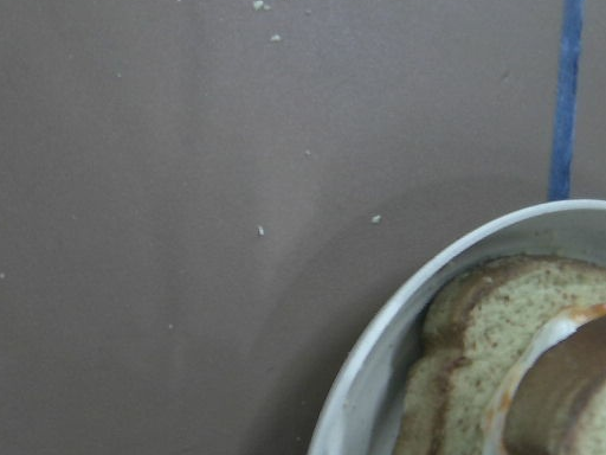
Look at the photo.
- Estimate the distance between the camera and point (x=204, y=123).
- The camera is separated from point (x=204, y=123) by 16.4 centimetres.
- how far apart point (x=204, y=123) and point (x=171, y=110)
- The distance from point (x=204, y=123) to point (x=171, y=110) is 1.0 centimetres.
- whether point (x=568, y=121) is farther from the viewer than point (x=75, y=42)
True or false?
- True
- Need to know the nearer one: point (x=598, y=260) or point (x=171, y=110).
- Of point (x=598, y=260) and point (x=171, y=110), the one in front from the camera's view is point (x=171, y=110).
- How far from the camera would you say point (x=385, y=436) is?
- Point (x=385, y=436) has a depth from the camera of 17.4 centimetres.
- What distance is there between point (x=568, y=121) and point (x=75, y=42)?
- distance from point (x=568, y=121) to point (x=75, y=42) is roughly 17.7 centimetres
- Work out how far point (x=468, y=346) is from point (x=598, y=260).
- From point (x=468, y=346) to point (x=598, y=260) it is 6.9 centimetres.
- Could you estimate how far point (x=468, y=346) is from the camera?
- Looking through the camera, point (x=468, y=346) is about 16.2 centimetres away.
